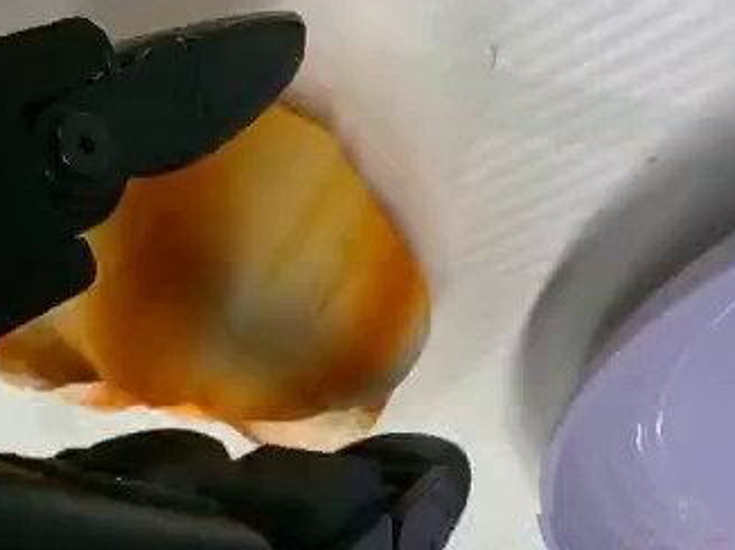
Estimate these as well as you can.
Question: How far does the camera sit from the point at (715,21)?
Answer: 14.9 cm

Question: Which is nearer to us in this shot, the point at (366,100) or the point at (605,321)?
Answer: The point at (366,100)

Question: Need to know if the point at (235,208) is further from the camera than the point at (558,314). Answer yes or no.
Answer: No

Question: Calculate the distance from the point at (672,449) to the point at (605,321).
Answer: 4.2 cm

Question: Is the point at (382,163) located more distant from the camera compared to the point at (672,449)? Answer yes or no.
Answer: No

